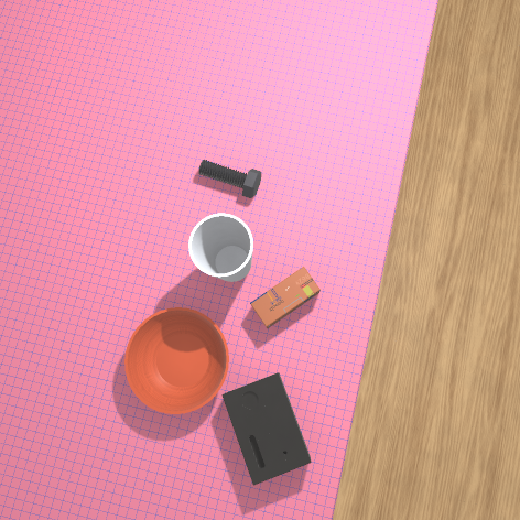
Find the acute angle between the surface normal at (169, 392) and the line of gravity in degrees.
42
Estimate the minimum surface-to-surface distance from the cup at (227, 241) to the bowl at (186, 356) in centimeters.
4.3
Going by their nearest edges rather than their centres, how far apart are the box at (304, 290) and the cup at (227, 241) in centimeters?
3.0
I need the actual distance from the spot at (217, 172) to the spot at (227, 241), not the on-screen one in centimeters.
8.5
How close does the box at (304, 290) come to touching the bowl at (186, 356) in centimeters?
4.3
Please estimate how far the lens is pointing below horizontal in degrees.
79
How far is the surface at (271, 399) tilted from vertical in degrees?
90
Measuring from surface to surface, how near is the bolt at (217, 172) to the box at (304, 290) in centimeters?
10.5
